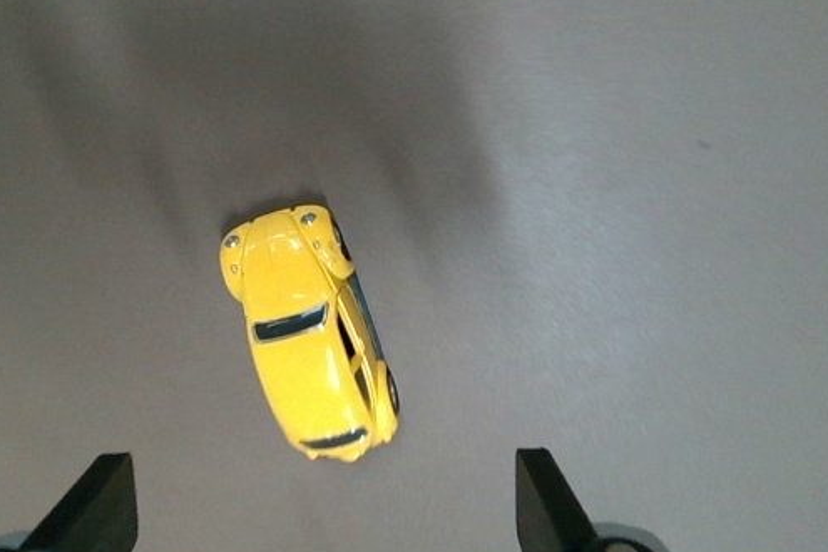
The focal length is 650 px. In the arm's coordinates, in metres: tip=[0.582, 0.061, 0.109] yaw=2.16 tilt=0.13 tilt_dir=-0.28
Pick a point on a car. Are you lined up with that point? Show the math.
Car: pixel (313, 333)
Where the gripper would land: (358, 350)
Error right in the picture ~ -0.014 m
Error up in the picture ~ 0.009 m
Picture right, in the arm's axes = (cos(yaw), sin(yaw)) = (cos(2.16), sin(2.16)) = (-0.556, 0.831)
Picture up, in the arm's axes = (-sin(yaw), cos(yaw)) = (-0.831, -0.556)
Move = error right * picture right + error up * picture up = -0.014 * (-0.556, 0.831) + 0.009 * (-0.831, -0.556) = (0.000, -0.017) m
New position = tip + move = (0.582, 0.061) + (0.000, -0.017) = (0.582, 0.044) m
Distance to move = sqrt(0.000**2 + (-0.017)**2) = 0.017 m
Lined up (within 0.02 m)? 0.017 < 0.02, so yes
